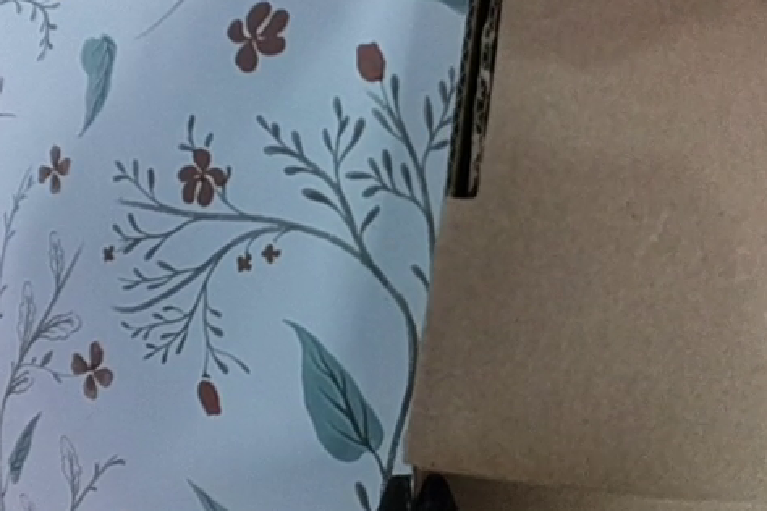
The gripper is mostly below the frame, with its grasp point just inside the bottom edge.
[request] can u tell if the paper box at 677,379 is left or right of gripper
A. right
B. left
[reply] A.
